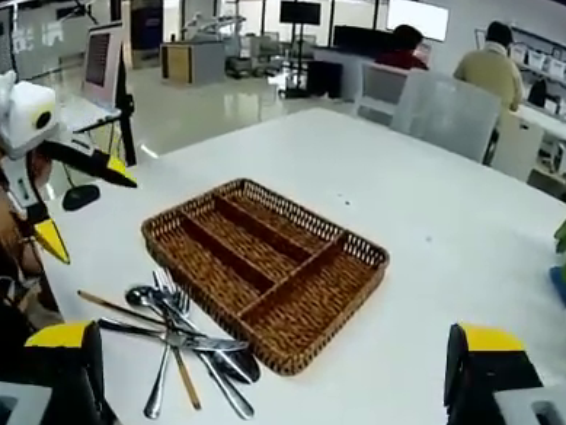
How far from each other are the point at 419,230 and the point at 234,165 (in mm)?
491

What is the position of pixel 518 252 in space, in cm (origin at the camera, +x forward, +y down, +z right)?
(54.7, 10.3, 54.0)

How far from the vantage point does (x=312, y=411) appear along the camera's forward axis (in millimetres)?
309

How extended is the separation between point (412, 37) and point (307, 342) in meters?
2.355

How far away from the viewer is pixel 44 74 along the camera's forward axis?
436.2 centimetres

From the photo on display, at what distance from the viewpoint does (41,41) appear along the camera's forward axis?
159.86 inches

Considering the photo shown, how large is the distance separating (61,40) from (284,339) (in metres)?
7.102

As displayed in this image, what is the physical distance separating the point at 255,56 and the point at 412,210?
537.9 centimetres

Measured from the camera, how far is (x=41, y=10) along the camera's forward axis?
378.6 cm

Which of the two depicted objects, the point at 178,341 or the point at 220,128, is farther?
the point at 220,128

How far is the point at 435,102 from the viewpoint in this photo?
1092 mm

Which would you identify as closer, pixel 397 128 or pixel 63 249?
pixel 63 249

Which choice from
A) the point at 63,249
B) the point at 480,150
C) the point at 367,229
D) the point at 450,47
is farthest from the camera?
the point at 450,47

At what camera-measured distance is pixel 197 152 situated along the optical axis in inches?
33.67

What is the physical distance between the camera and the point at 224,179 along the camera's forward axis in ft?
2.420

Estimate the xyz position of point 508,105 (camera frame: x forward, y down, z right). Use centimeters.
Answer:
(172.0, -75.2, 168.9)

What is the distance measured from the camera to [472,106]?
99.2 centimetres
